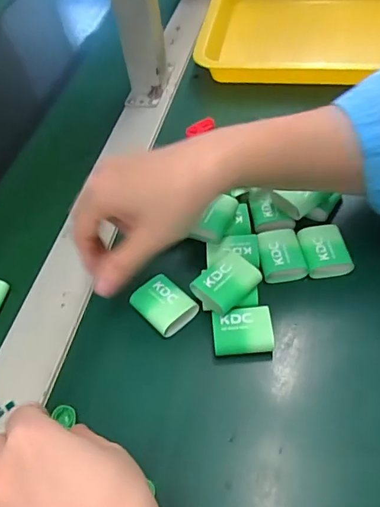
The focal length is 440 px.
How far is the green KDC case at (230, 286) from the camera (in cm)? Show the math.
Edge pixels: (203, 309), (254, 266)
Real size ≈ 4.9 cm
Size in the image = √((254 - 203)² + (309 - 266)²) = 67 px
Depth = focal length · real size / size in the image = 440 · 4.9 / 67 = 32.2 cm
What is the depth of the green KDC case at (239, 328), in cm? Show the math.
Edge pixels: (212, 332), (273, 332)
Real size ≈ 4.4 cm
Size in the image = 273 - 212 = 61 px
Depth = focal length · real size / size in the image = 440 · 4.4 / 61 = 31.7 cm
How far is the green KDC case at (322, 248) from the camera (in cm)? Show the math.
Edge pixels: (318, 225), (333, 277)
Real size ≈ 4.4 cm
Size in the image = √((333 - 318)² + (277 - 225)²) = 54 px
Depth = focal length · real size / size in the image = 440 · 4.4 / 54 = 35.9 cm
